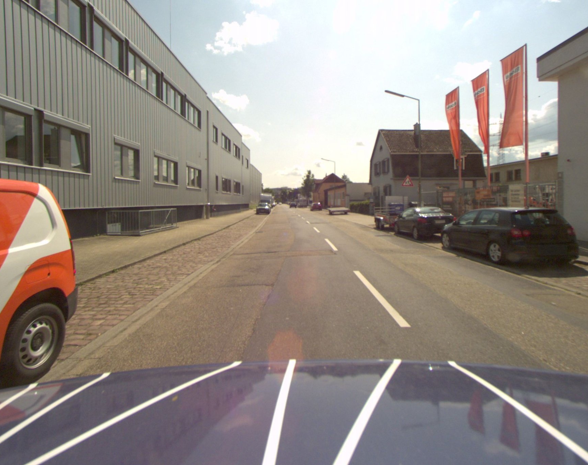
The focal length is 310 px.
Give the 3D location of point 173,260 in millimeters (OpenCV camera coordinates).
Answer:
(-3681, 817, 9532)

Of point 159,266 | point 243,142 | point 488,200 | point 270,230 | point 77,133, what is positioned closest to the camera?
point 159,266

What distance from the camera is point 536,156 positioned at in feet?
119

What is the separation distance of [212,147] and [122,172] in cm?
1560

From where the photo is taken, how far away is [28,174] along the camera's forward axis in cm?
912

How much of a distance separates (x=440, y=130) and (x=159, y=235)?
35673 millimetres

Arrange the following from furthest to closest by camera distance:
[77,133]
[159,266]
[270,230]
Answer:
[270,230] → [77,133] → [159,266]

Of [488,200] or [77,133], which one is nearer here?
[77,133]

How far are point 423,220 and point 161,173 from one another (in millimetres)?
14479

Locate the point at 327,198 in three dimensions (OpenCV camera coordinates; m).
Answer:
(6.95, -7.29, 63.74)

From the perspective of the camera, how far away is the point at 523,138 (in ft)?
41.6

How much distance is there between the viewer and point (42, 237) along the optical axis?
3.04m

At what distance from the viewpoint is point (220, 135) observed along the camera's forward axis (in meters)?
31.2

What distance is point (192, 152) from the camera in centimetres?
2289

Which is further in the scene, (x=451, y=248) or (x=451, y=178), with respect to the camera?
(x=451, y=178)

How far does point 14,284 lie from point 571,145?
44.3 feet

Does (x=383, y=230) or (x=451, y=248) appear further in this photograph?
(x=383, y=230)

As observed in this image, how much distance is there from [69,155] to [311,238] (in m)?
9.50

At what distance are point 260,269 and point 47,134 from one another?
417 inches

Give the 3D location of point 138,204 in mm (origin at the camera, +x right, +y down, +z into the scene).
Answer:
(-7757, -1451, 15373)

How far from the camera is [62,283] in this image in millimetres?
3224

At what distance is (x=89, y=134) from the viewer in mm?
11610

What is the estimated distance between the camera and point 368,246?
10.9m
